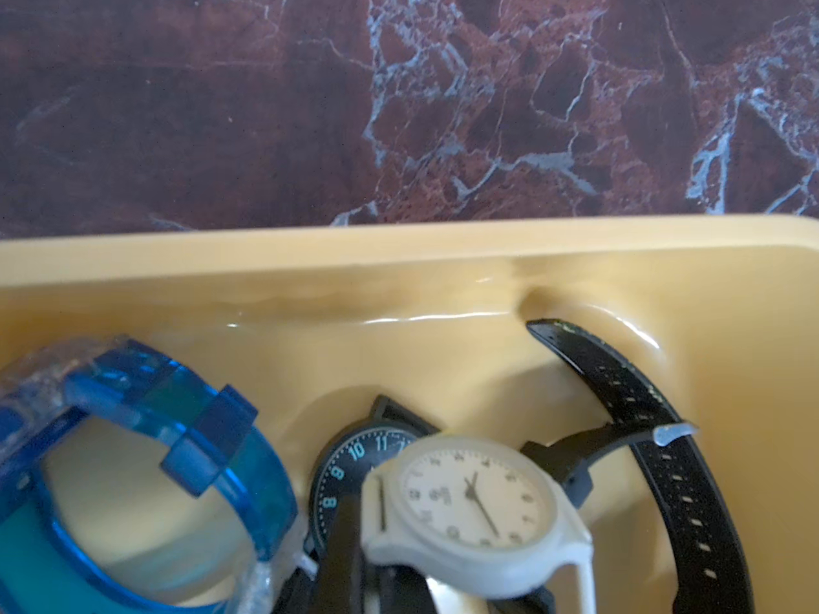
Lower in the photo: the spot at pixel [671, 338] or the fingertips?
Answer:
the fingertips
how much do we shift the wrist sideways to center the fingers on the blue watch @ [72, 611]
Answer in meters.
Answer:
0.073 m left
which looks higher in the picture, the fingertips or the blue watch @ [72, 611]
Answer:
the fingertips
